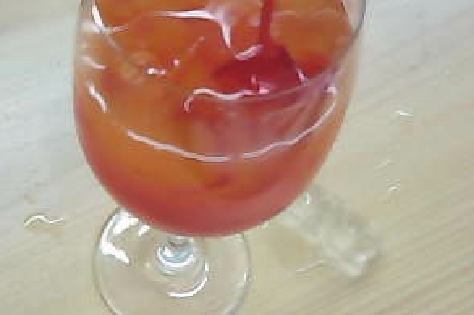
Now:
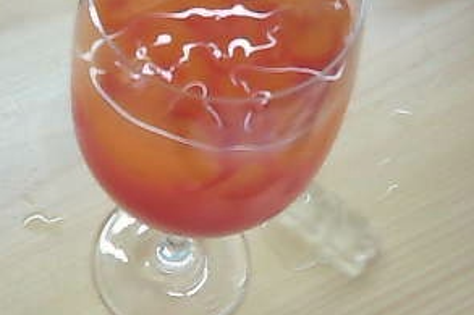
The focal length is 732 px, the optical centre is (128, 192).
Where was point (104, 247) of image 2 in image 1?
[105, 248]
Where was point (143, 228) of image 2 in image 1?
[144, 229]
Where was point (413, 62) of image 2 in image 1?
[413, 63]
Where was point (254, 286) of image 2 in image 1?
[255, 287]
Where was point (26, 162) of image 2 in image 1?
[27, 163]
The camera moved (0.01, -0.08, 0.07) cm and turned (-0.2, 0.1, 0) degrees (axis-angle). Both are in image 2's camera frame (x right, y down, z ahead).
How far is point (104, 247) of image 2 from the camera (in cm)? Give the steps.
Same point in image 1: (105, 248)
Lens distortion: small
Corrected for the turn = (105, 248) rotated by (0.2, -0.1, 0) degrees = (104, 245)
Shift in y = 245 − 247 = -2 px, too small to triangulate
Depth by eye ≈ 34.7 cm
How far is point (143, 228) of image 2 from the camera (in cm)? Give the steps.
Same point in image 1: (144, 229)
Lens distortion: small
Corrected for the turn = (144, 229) rotated by (0.2, -0.1, 0) degrees = (143, 226)
Shift in y = 226 − 228 = -2 px, too small to triangulate
Depth by eye ≈ 35.0 cm
